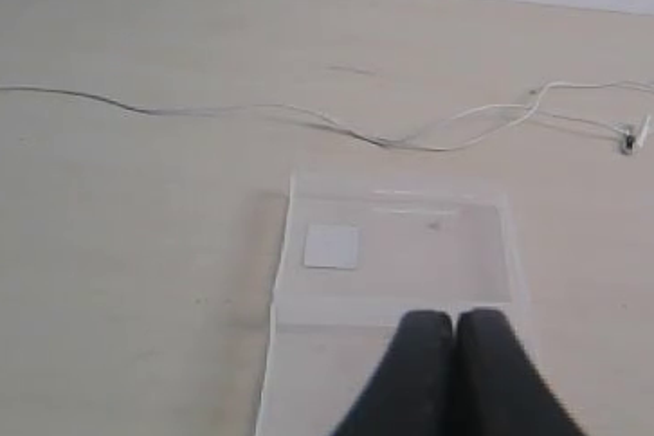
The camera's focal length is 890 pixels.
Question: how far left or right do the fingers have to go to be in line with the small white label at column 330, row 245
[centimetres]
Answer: 5.6 centimetres left

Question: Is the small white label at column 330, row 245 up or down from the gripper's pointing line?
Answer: Down

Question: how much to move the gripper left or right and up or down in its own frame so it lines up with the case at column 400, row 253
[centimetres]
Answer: 2.2 centimetres left, 13.2 centimetres down

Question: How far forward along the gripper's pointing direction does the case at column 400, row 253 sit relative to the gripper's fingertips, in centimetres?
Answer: Roughly 28.2 centimetres

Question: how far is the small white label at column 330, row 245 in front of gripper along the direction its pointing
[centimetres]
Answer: Roughly 28.3 centimetres

